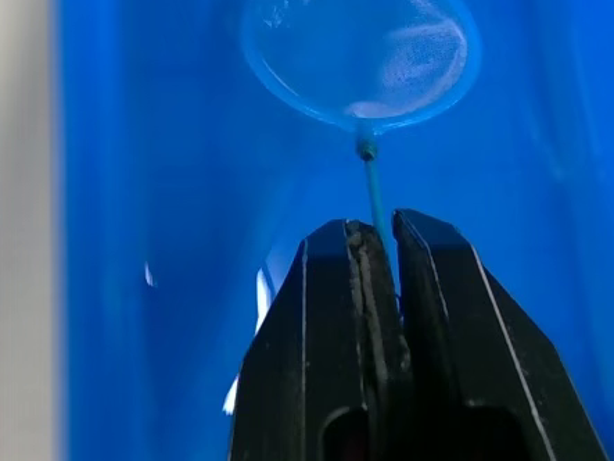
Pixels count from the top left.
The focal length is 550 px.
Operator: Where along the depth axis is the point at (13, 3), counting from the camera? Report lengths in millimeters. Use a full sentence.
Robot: The camera sees the point at (13, 3) at a depth of 158 mm.
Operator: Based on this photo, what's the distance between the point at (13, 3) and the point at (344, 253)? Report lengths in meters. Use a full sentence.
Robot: Measured point to point, the point at (13, 3) and the point at (344, 253) are 0.141 m apart.
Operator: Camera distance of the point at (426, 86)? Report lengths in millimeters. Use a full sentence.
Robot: The distance from the camera to the point at (426, 86) is 165 mm.
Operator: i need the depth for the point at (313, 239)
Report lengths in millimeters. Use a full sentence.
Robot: The depth of the point at (313, 239) is 79 mm.
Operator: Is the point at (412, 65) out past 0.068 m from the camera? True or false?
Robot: true
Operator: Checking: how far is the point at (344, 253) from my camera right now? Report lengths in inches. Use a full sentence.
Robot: Along the camera's viewing axis, the point at (344, 253) is 3.0 in out.
